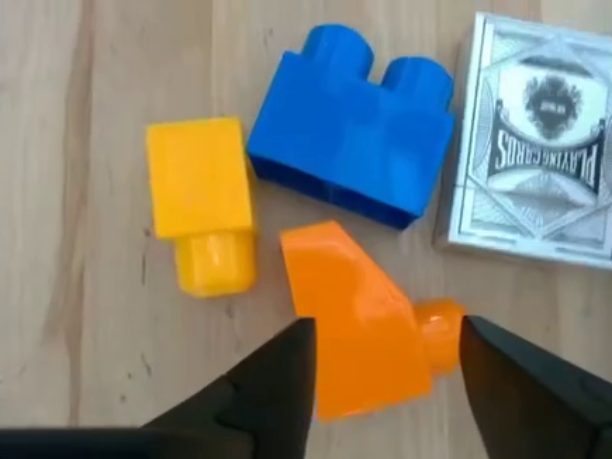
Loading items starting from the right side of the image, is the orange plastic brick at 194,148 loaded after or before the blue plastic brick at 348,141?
after
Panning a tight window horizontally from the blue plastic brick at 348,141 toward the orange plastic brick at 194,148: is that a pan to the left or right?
left
